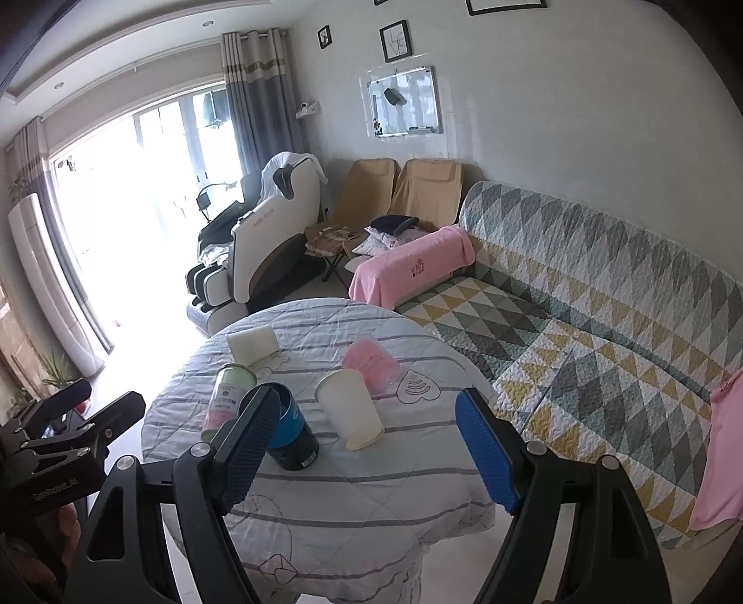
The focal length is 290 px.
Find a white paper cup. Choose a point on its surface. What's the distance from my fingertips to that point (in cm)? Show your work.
Where the fingertips would meet: pixel (368, 397), depth ≈ 12.9 cm
White paper cup: pixel (342, 393), depth ≈ 35.1 cm
Forward = object depth - fingertip depth = 35.1 - 12.9 = 22.2 cm
Right of the fingertips ≈ -3.2 cm
Down from the fingertips ≈ 5.7 cm
Total distance = √(forward² + right² + down²) = √(22.2² + (-3.2)² + 5.7²) = 23.1 cm
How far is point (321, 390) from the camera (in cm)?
35.6
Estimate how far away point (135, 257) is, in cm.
215.5
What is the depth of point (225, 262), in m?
1.72
